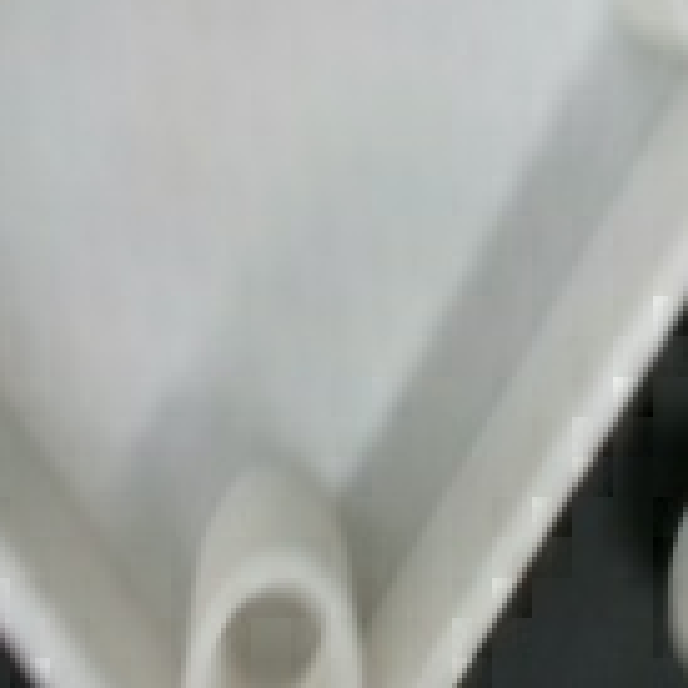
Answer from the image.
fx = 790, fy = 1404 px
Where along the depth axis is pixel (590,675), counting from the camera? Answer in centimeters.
19.1
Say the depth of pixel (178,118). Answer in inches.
6.2
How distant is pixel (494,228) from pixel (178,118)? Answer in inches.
2.6
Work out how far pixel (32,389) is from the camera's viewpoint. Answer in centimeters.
16.2
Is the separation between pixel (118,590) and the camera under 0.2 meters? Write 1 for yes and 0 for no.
1
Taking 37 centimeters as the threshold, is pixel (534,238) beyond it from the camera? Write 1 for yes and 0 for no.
0
